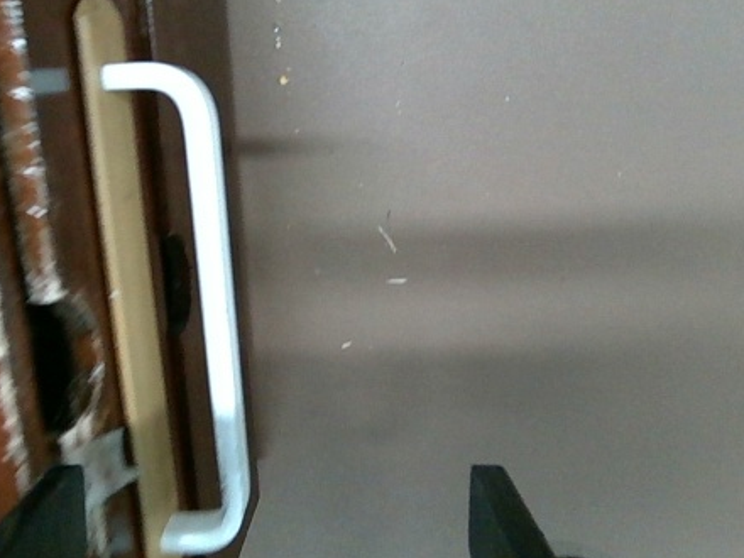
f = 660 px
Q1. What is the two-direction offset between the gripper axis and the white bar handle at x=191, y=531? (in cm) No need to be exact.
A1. 3 to the left; 4 down

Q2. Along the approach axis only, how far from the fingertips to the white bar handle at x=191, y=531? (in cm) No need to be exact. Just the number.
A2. 5

